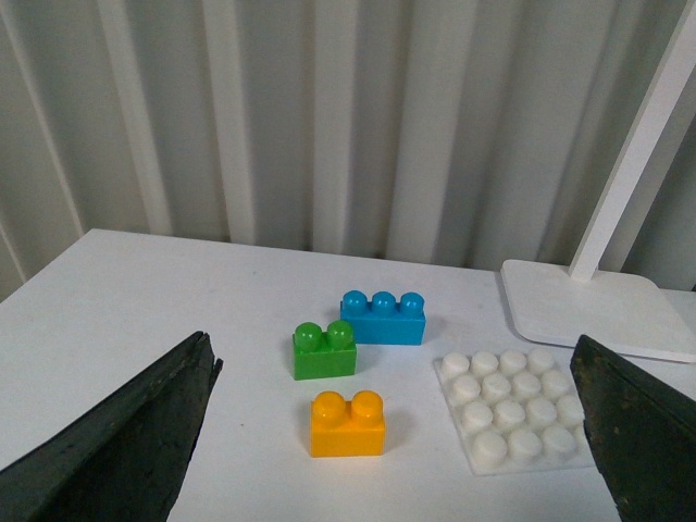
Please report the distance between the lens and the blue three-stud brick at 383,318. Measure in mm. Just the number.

488

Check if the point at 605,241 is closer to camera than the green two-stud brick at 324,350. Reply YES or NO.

NO.

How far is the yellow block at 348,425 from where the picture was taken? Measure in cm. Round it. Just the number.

37

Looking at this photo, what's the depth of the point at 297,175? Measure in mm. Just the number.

693

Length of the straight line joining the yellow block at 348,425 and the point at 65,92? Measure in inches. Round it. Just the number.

26

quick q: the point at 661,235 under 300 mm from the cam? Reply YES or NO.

NO.

